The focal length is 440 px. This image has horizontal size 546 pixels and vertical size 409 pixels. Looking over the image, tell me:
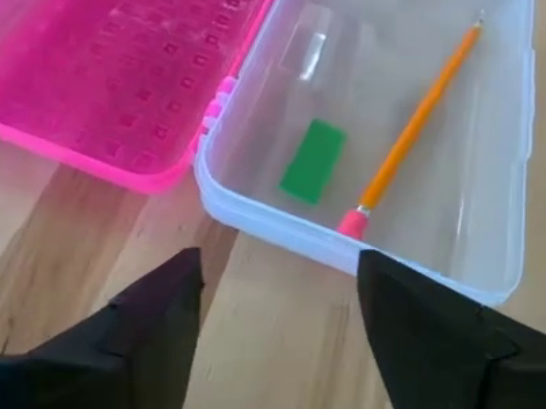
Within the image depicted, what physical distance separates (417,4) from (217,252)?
8.29 inches

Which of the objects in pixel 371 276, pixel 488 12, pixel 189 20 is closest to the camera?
pixel 371 276

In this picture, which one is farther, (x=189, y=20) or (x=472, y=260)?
(x=189, y=20)

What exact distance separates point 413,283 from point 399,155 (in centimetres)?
14.5

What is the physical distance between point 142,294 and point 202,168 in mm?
96

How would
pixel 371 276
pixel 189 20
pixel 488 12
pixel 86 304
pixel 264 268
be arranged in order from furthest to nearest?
pixel 488 12 → pixel 189 20 → pixel 264 268 → pixel 86 304 → pixel 371 276

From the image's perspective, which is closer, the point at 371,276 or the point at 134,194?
the point at 371,276

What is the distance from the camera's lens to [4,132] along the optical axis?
18.5 centimetres

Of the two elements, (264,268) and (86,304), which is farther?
(264,268)

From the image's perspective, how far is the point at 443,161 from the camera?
0.768ft

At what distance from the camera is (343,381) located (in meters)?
0.179

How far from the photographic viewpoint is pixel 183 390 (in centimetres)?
8.7

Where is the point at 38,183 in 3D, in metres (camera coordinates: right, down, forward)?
(-0.105, -0.009, 0.189)

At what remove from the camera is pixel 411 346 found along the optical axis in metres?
0.082

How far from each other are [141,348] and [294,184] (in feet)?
0.480

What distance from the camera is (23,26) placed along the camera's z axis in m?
0.221

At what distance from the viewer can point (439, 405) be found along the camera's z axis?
73mm

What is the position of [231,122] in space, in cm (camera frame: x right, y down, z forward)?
(-1.9, -3.6, 19.0)

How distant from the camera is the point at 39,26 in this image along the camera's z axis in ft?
0.731

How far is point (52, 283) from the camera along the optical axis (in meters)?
0.173

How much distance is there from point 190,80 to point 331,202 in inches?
3.78

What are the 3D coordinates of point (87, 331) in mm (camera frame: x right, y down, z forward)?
(-27, 19, 63)

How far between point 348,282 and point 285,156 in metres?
0.067
